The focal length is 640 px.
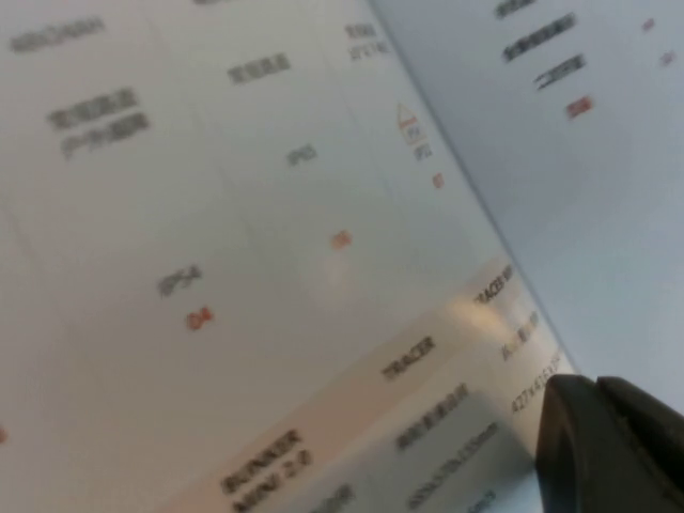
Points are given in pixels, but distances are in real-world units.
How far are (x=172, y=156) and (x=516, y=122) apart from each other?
8.0cm

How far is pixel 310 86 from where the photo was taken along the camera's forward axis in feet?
0.414

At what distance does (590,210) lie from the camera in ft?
0.494

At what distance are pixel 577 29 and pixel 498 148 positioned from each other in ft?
0.127

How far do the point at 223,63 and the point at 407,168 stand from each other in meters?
0.042

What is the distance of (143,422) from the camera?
3.99 inches

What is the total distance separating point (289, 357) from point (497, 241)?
0.189 feet

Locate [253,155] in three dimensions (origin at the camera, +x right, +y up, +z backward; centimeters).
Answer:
(-1.6, 1.9, -11.6)

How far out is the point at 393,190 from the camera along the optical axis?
12.9 centimetres

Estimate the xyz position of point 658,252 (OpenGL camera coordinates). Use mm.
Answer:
(76, 2, -155)

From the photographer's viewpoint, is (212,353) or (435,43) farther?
(435,43)

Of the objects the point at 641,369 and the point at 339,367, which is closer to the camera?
the point at 339,367

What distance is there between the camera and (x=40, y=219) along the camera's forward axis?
101mm

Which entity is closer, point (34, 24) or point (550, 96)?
point (34, 24)

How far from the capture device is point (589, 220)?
0.150 meters

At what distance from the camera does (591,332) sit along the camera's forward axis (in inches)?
5.81

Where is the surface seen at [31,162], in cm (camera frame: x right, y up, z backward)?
(-4.9, 1.5, -10.2)

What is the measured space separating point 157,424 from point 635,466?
69 millimetres

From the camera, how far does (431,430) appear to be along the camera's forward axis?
117 millimetres

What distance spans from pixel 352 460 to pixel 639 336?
0.268 feet

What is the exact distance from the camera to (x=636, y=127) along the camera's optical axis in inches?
6.18
